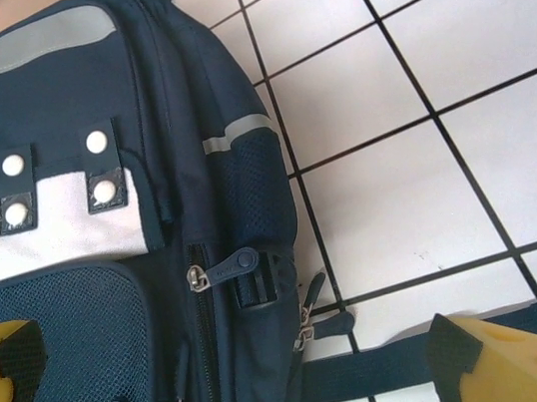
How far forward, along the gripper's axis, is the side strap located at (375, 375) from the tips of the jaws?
8.7 centimetres from the fingertips.
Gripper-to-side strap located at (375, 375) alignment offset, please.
Translate 8.4 centimetres right and 12.0 centimetres down.
